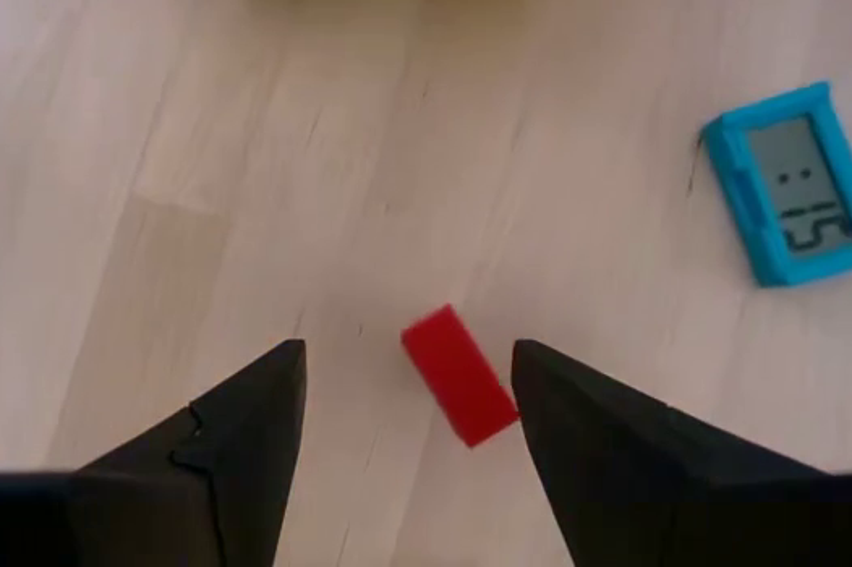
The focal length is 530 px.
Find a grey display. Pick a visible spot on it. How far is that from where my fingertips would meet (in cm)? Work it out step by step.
Where the fingertips would meet: at (418, 361), depth ≈ 10.9 cm
Grey display: at (817, 227), depth ≈ 17.1 cm
Forward = object depth - fingertip depth = 17.1 - 10.9 = 6.2 cm
Right of the fingertips ≈ 13.7 cm
Down from the fingertips ≈ -3.3 cm
Total distance = sqrt(forward^2 + right^2 + down^2) = sqrt(6.2^2 + 13.7^2 + (-3.3)^2) = 15.4 cm
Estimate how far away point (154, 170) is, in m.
0.205
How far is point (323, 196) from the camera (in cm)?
19.8
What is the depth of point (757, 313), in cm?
17.9
